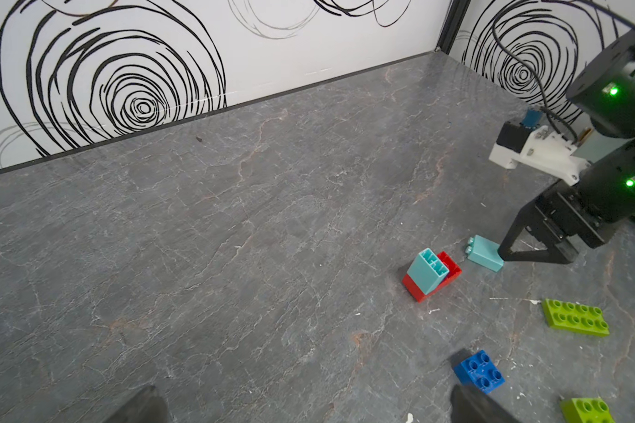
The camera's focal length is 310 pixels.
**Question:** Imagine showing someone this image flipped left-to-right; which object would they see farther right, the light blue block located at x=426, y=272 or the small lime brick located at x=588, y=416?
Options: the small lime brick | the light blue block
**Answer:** the light blue block

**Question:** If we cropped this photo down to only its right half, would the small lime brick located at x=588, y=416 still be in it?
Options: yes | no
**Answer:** yes

